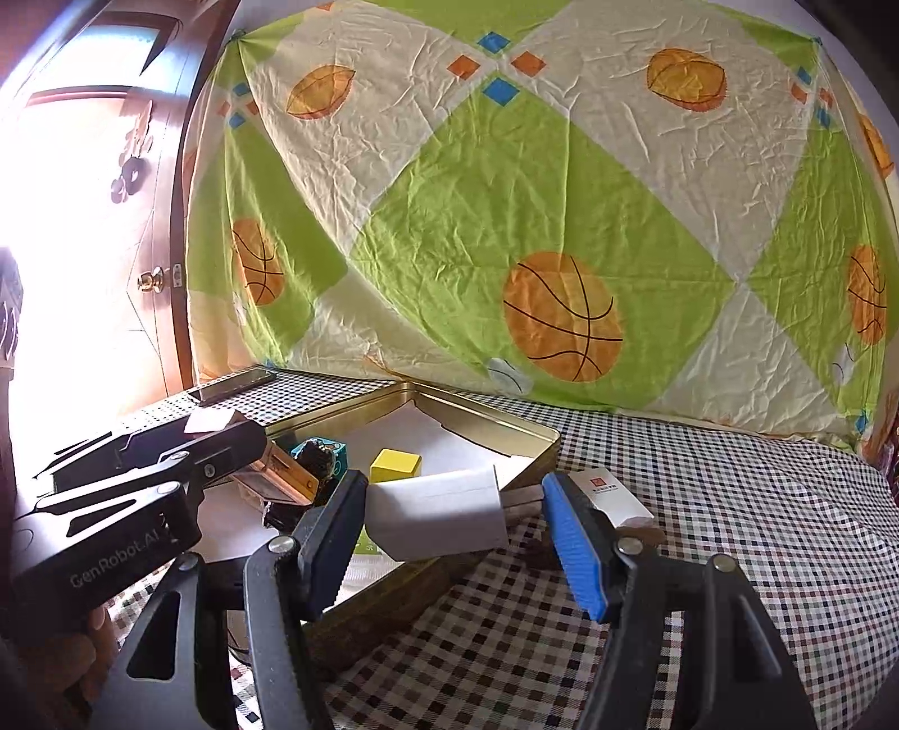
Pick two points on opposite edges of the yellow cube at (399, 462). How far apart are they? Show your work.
Actual size ≈ 3.4 cm
Edge pixels: (369, 467), (421, 460)
Apparent size = √((421 − 369)² + (467 − 460)²) = 52 px
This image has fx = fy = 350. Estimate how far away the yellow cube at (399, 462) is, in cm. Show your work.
Distance from the camera = focal length × actual size ÷ apparent size = 350 × 3.4 ÷ 52 = 22.9 cm
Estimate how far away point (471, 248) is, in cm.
40.7
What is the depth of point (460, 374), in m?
0.498
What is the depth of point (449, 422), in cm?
37.3
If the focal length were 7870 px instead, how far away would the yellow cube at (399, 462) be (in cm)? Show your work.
Distance from the camera = focal length × actual size ÷ apparent size = 7870 × 3.4 ÷ 52 = 514.6 cm
